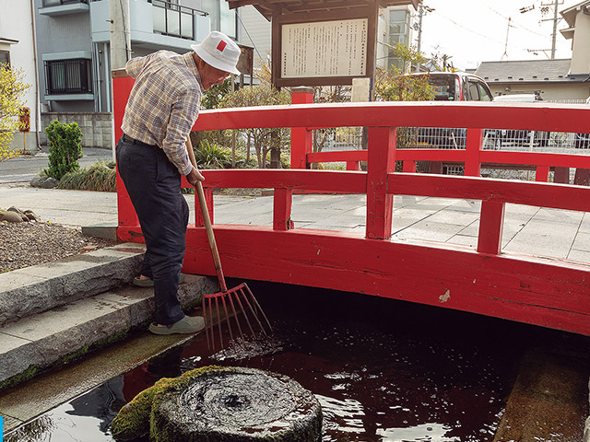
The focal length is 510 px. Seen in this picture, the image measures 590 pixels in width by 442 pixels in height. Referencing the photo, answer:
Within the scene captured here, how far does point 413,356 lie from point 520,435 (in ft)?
2.99

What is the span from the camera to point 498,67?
31.3 metres

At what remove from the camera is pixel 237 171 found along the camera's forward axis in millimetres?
3660

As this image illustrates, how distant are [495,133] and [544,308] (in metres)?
8.11

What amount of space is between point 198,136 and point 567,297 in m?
9.29

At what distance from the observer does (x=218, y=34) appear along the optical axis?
9.70ft

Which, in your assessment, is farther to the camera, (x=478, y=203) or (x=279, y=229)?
(x=478, y=203)

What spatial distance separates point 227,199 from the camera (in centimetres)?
744

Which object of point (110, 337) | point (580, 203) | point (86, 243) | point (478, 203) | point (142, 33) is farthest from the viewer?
point (142, 33)

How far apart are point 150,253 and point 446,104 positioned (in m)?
2.02

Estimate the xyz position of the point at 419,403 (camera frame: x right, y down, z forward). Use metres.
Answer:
(0.62, 0.92, 2.57)

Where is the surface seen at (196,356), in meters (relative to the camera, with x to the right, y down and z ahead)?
(-0.58, 0.80, 3.03)

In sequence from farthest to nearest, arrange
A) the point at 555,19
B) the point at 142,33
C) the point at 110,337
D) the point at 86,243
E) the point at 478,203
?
the point at 555,19 > the point at 142,33 > the point at 478,203 > the point at 86,243 > the point at 110,337

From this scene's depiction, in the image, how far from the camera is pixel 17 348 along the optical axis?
2.59m

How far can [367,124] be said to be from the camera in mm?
3154

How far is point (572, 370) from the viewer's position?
9.40 feet

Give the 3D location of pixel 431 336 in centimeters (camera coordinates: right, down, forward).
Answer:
(92, 78, 344)

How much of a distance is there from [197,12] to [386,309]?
68.9 feet

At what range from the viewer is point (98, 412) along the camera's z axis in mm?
2413

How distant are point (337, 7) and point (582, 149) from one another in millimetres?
4961

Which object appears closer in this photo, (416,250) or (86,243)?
(416,250)

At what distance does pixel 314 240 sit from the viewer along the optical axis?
3511 mm

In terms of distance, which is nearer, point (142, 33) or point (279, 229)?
point (279, 229)
